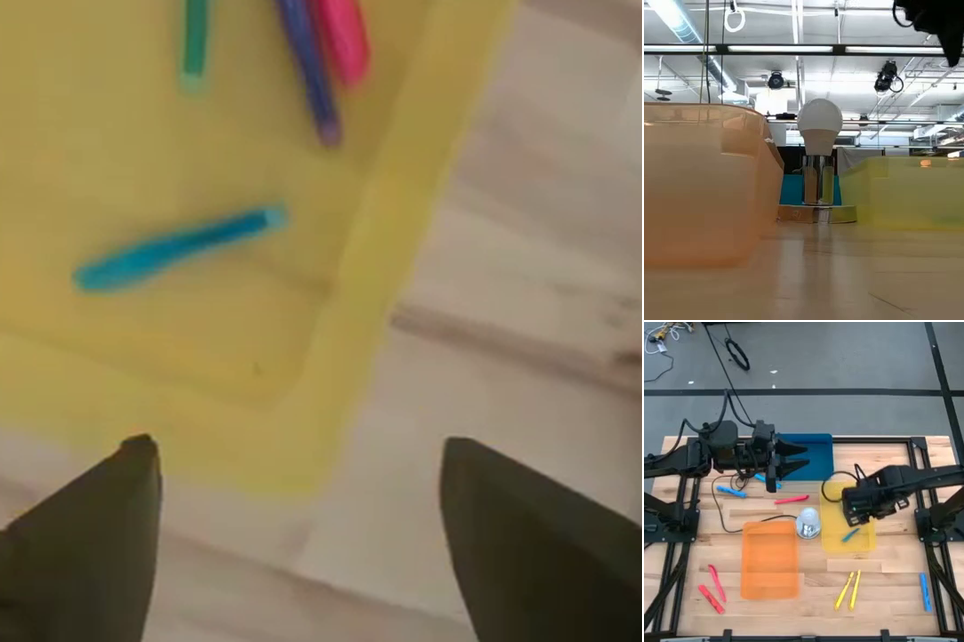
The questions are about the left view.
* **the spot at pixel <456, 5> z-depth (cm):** 28
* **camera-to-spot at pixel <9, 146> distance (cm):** 27
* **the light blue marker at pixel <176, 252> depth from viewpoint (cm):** 28
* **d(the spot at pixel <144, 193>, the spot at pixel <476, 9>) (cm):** 15
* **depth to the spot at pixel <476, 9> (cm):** 28
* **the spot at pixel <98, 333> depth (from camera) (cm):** 29
